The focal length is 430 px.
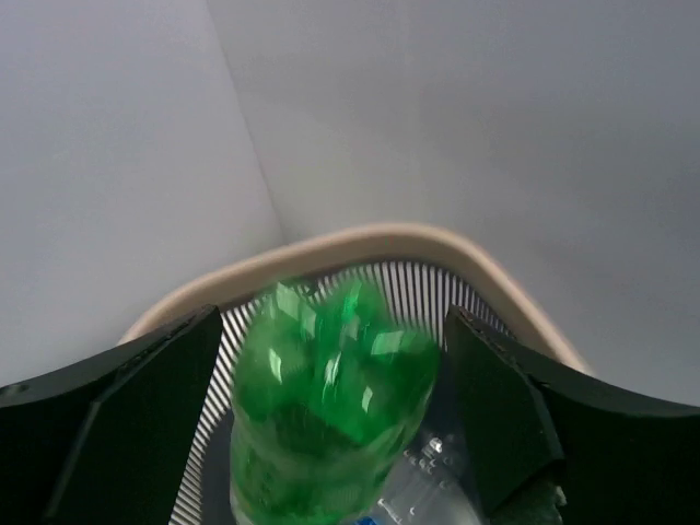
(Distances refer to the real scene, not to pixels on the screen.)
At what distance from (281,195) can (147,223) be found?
0.22m

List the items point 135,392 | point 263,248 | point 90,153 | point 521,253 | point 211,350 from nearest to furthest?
1. point 135,392
2. point 211,350
3. point 521,253
4. point 90,153
5. point 263,248

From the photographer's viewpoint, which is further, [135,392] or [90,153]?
[90,153]

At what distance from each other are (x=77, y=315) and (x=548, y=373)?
0.74 metres

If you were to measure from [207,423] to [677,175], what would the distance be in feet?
1.15

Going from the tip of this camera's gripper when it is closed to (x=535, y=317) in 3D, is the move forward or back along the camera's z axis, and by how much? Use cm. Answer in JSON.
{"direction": "forward", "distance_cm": 9.1}

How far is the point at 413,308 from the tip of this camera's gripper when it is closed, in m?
0.21

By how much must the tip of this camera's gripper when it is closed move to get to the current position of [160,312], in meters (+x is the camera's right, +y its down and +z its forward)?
(-0.122, 0.012, 0.137)

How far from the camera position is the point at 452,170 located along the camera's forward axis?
389 millimetres

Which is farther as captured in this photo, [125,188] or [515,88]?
[125,188]

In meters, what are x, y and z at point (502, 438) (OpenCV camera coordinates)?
(0.035, 0.039, 0.098)

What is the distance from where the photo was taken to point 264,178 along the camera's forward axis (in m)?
0.77

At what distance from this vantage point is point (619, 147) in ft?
0.86

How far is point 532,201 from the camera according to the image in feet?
1.10

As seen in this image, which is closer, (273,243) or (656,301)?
(656,301)

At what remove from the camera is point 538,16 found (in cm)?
26.3

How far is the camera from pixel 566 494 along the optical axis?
2.78 inches

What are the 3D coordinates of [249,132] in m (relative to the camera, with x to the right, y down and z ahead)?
(-0.167, -0.227, 0.711)

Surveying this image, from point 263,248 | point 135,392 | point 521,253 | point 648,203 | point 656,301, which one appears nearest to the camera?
point 135,392

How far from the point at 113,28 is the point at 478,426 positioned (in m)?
0.65

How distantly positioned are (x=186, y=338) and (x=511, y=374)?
8.7 cm

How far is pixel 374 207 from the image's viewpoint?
52.7 cm

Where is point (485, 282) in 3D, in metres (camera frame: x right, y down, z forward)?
(0.087, 0.009, 0.275)

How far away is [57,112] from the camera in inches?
21.39

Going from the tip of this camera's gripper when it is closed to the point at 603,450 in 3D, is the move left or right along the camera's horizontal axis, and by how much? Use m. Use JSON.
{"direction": "right", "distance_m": 0.042}

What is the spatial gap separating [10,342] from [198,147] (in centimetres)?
39.8

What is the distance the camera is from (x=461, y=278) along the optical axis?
0.30 metres
